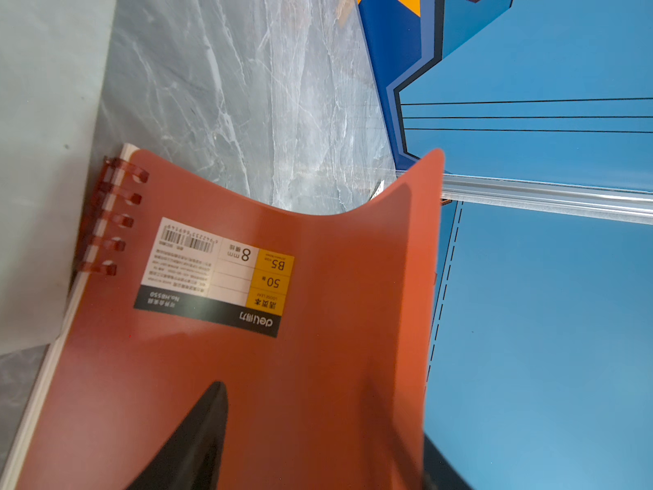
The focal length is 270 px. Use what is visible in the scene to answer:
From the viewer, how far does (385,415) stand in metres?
0.083

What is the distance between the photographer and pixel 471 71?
0.400m

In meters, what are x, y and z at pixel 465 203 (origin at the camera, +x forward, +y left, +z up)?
(0.703, -0.334, 0.095)

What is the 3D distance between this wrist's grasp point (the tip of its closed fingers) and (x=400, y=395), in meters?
0.035

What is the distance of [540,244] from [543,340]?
0.604 feet

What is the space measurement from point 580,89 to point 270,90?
0.431 m

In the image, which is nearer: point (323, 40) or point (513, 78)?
point (323, 40)

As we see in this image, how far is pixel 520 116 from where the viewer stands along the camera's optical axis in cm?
46.4

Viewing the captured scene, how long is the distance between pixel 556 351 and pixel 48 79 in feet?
2.544

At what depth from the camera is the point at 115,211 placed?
10.6cm

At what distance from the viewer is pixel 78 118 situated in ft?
0.299

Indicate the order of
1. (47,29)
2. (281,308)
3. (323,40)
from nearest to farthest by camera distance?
1. (47,29)
2. (281,308)
3. (323,40)

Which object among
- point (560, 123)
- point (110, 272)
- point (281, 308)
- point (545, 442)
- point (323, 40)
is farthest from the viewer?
point (545, 442)

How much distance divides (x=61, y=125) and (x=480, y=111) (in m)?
0.538

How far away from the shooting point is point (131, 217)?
0.112m

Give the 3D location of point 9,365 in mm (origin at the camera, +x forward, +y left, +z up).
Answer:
(86, 112, -40)

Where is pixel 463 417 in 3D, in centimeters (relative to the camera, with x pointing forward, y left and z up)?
(61.0, -28.4, -33.7)

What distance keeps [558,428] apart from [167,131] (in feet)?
2.496

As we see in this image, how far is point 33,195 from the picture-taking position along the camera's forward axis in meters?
0.084

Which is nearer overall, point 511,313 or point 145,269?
point 145,269

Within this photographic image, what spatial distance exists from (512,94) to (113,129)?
0.504 meters

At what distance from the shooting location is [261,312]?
140 millimetres

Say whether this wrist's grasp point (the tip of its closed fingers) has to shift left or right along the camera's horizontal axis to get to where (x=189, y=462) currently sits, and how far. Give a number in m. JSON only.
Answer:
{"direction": "left", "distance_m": 0.022}

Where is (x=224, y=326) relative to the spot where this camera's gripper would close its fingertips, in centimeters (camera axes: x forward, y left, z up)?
(3.8, 4.2, 1.1)

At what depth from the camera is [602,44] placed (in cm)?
33.1

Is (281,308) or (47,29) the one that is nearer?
(47,29)

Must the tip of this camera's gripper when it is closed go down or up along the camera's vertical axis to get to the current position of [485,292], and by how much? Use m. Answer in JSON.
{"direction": "down", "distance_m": 0.050}
